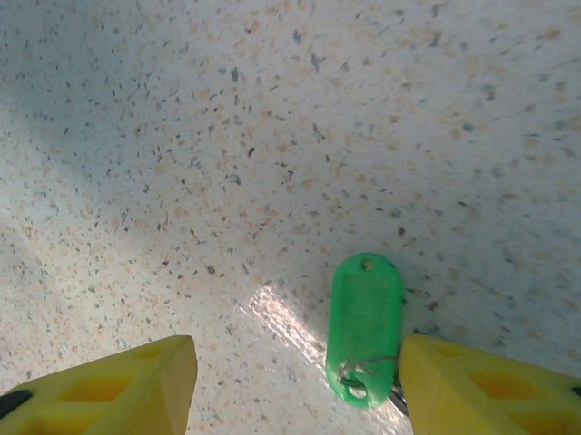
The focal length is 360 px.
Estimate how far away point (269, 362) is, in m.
0.130
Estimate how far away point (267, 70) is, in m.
0.125
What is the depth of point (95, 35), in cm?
15.9
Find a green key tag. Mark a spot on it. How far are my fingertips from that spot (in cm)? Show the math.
Where the fingertips would meet: pixel (297, 352), depth: about 9.3 cm
Green key tag: pixel (368, 285), depth: about 11.1 cm
Ahead = object depth - fingertip depth = 11.1 - 9.3 = 1.8 cm
Right of the fingertips: about 2.2 cm
Down from the fingertips: about -1.5 cm
Total distance = sqrt(ahead^2 + right^2 + down^2) = sqrt(1.8^2 + 2.2^2 + (-1.5)^2) = 3.2 cm
